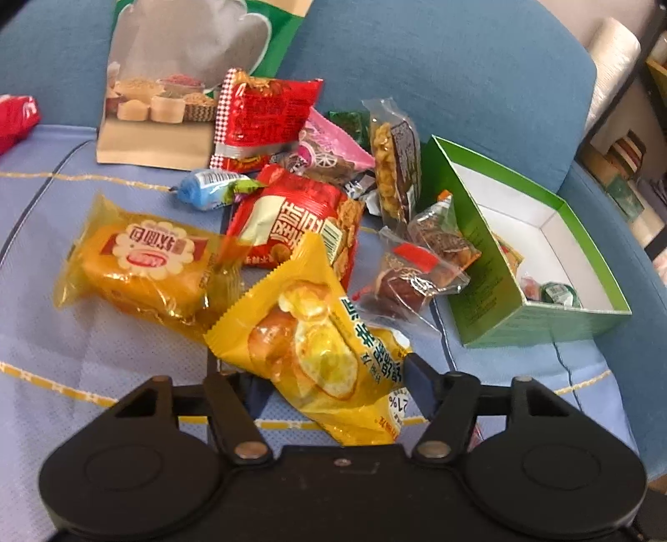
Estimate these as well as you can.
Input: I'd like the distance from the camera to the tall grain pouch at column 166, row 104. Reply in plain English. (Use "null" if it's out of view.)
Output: The tall grain pouch at column 166, row 104 sits about 172 mm away.
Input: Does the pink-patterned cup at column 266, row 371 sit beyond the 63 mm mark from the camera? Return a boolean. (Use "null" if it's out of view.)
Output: null
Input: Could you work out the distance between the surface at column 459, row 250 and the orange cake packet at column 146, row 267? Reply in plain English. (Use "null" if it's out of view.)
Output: Close to 185 mm.
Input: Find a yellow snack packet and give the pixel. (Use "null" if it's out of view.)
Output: column 316, row 355
